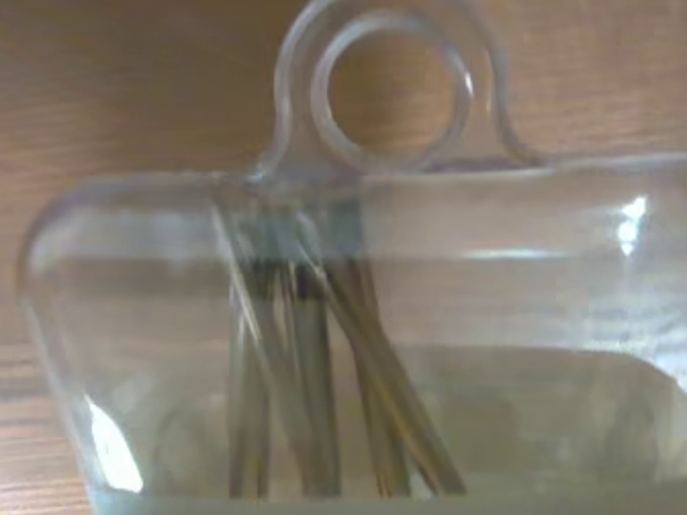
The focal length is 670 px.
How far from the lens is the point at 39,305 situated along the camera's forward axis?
0.180 meters

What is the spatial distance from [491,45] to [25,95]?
0.110 m

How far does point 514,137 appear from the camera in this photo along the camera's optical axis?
0.156 metres

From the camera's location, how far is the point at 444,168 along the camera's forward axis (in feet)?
0.528

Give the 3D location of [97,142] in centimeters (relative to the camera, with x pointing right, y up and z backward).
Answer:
(-5.9, 2.8, -16.5)

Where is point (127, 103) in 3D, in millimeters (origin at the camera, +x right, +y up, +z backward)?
(-51, 37, -162)

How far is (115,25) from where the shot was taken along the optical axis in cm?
15.8

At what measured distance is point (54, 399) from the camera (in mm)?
186

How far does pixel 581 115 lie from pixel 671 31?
2.6 centimetres

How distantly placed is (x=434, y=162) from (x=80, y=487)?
0.450ft

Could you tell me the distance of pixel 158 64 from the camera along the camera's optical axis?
159 millimetres

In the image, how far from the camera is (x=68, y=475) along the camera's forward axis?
7.62 inches

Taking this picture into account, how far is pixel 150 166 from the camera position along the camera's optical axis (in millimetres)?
166

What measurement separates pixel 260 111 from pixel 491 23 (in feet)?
0.186

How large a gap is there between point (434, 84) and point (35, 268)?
11.2 centimetres

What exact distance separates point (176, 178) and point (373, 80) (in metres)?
0.053

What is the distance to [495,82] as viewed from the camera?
151 mm

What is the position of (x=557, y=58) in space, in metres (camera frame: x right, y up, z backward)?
(0.049, 0.045, -0.149)
